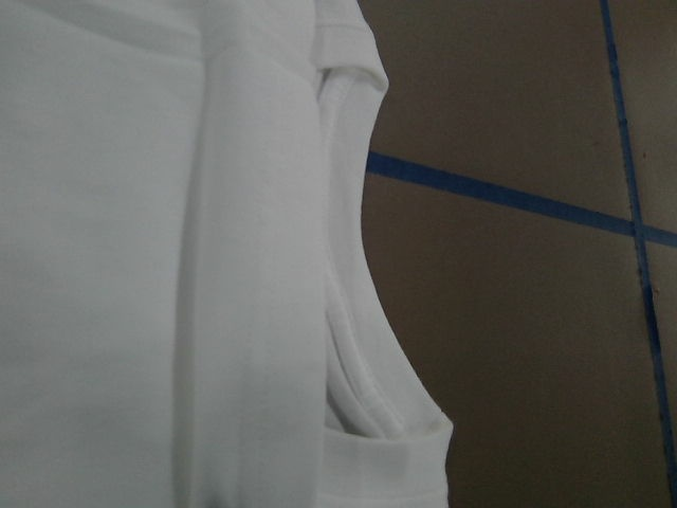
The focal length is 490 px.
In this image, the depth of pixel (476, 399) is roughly 20.9 centimetres.
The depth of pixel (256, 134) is 16.9 centimetres.
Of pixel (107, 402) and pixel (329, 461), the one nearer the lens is pixel (107, 402).
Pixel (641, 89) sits 35.3 centimetres from the camera.
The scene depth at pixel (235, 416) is 14.8 centimetres.
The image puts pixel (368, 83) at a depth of 20.9 centimetres.
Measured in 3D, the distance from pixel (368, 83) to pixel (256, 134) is 6.6 centimetres.
